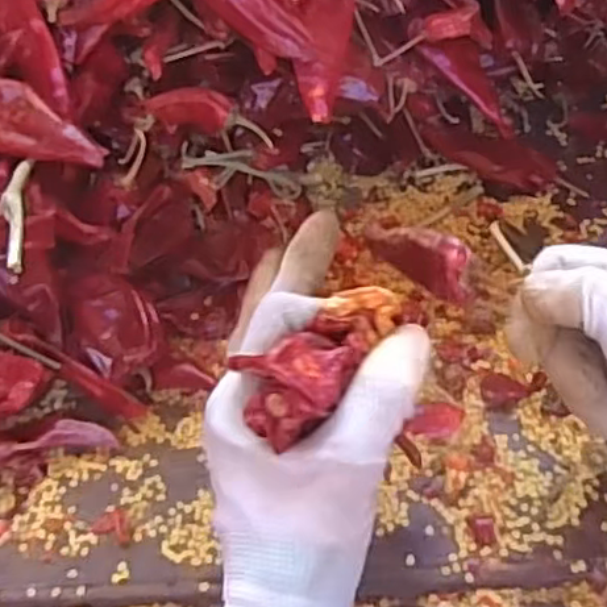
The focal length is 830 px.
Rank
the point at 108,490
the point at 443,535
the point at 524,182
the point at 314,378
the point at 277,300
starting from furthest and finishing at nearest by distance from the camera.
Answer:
the point at 524,182, the point at 108,490, the point at 443,535, the point at 277,300, the point at 314,378

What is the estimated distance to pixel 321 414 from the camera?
30.6 cm

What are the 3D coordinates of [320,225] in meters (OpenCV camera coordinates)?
(0.008, -0.035, 0.364)

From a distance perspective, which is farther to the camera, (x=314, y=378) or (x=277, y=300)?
(x=277, y=300)

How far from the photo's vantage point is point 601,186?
1.636ft

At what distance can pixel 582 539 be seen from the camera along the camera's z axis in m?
0.383

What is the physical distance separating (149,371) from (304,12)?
0.665 ft

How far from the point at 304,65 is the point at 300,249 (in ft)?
0.370

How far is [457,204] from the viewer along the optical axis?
1.653 ft

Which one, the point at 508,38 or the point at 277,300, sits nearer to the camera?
the point at 277,300

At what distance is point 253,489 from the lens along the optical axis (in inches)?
12.29

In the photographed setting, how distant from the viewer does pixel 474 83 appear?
494 millimetres

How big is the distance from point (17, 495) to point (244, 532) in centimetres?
16.6

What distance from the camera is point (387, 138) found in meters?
0.524

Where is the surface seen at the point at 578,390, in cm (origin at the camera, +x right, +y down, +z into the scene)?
(11.3, 3.5, 34.1)

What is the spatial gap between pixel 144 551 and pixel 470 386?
0.172m

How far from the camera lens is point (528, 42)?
485 mm

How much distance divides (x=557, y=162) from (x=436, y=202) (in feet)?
0.279

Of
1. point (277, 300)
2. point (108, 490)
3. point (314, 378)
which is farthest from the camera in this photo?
point (108, 490)

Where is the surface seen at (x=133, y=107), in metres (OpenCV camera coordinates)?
(-0.098, -0.115, 0.482)

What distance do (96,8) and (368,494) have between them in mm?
285

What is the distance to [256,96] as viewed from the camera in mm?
451

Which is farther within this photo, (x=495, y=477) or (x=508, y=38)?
(x=508, y=38)
